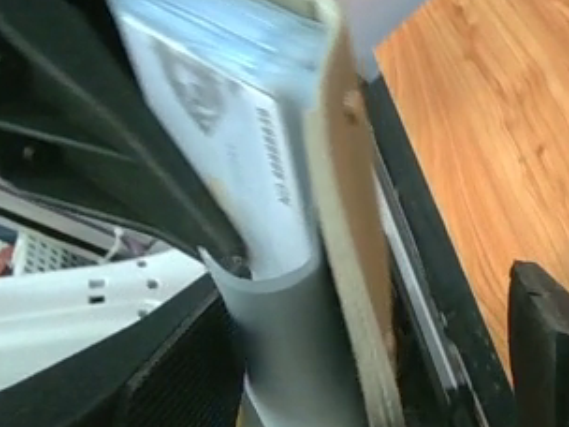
300 mm: is the spot at column 253, row 44 farther than that from the camera?
No
100 mm: is the spot at column 115, row 160 farther than that from the camera?
Yes
1100 mm: is the spot at column 502, row 62 farther than that from the camera?
No
500 mm: is the spot at column 216, row 250 farther than that from the camera?
No
1300 mm: is the spot at column 463, row 195 farther than that from the camera?
No
